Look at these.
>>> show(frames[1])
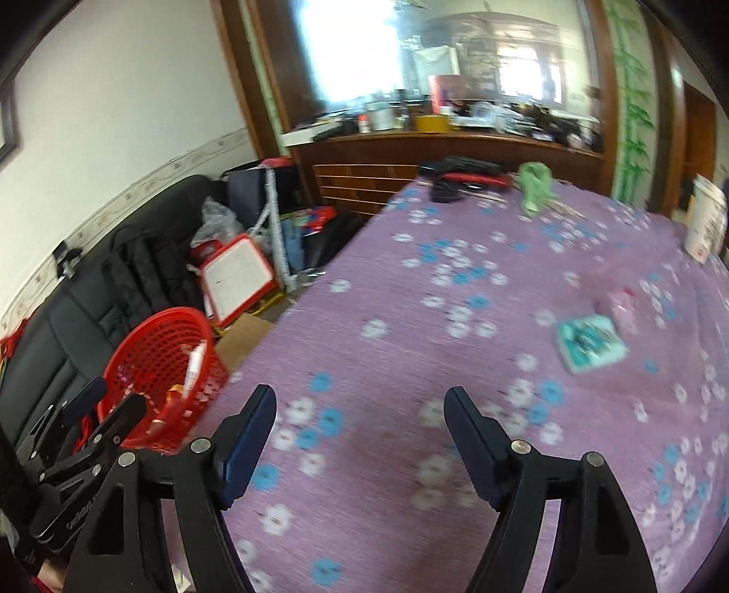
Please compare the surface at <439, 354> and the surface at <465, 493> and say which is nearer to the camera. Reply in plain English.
The surface at <465, 493> is in front.

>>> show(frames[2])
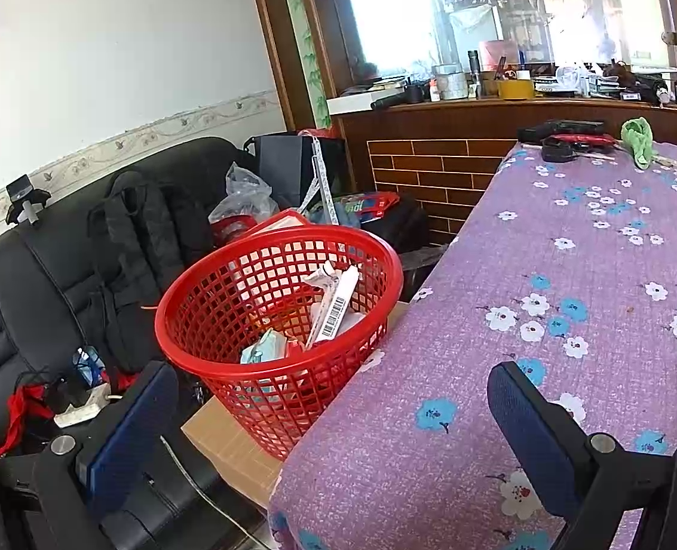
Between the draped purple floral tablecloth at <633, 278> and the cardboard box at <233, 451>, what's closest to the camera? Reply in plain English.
Pretty sure it's the draped purple floral tablecloth.

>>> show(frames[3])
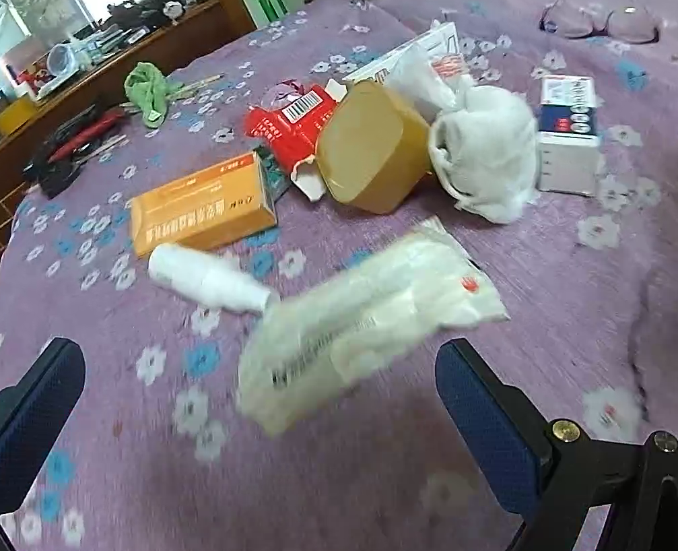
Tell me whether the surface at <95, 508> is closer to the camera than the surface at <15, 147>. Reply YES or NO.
YES.

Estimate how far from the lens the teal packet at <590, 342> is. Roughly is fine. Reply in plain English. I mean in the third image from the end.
About 200 mm from the camera.

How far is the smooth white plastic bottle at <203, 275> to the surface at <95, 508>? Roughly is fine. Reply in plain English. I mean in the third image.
I'd say 146 mm.

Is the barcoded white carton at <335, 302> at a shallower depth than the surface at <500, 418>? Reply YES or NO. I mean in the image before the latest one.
NO.

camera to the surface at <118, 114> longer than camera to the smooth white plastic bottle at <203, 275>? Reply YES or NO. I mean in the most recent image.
YES.

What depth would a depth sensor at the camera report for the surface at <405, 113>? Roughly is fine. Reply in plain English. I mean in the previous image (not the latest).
Close to 1080 mm.

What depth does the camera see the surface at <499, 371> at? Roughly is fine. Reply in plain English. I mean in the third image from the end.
Looks like 229 mm.

